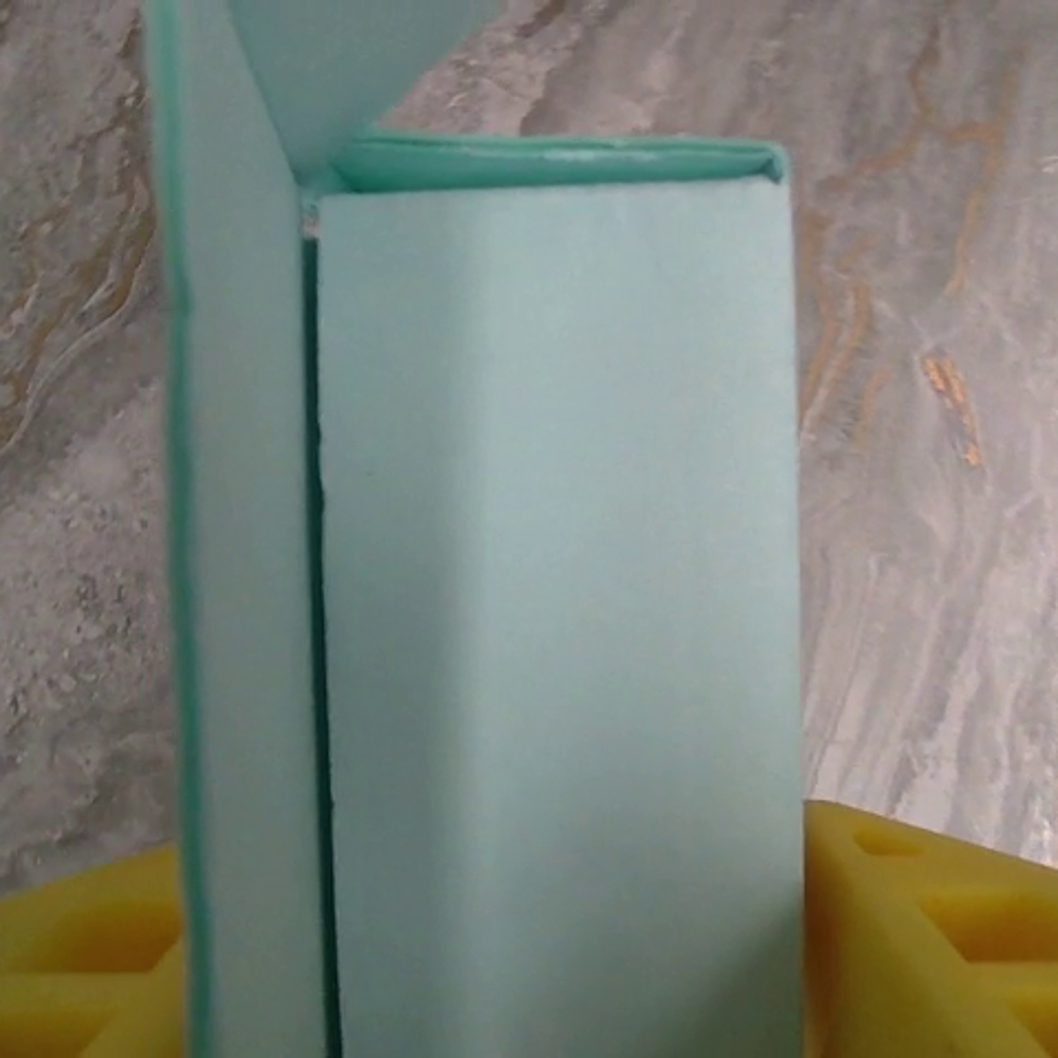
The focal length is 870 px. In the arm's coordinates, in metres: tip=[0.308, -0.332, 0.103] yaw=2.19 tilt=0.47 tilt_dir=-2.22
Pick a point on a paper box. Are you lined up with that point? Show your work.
Paper box: pixel (558, 620)
Spot straight below the gripper: (558, 855)
Offset right in the image ≈ 0.004 m
Offset up in the image ≈ 0.028 m
Image right, in the arm's axes = (cos(yaw), sin(yaw)) = (cos(2.19), sin(2.19)) = (-0.580, 0.814)
Image up, in the arm's axes = (-sin(yaw), cos(yaw)) = (-0.814, -0.580)
Move = offset right × image right + offset up × image up = 0.004 × (-0.580, 0.814) + 0.028 × (-0.814, -0.580) = (-0.025, -0.013) m
Target = tip + move = (0.308, -0.332) + (-0.025, -0.013) = (0.283, -0.345) m
Distance to move = √((-0.025)² + (-0.013)²) = 0.028 m
Lined up (within 0.02 m)? 0.028 ≥ 0.02, so no
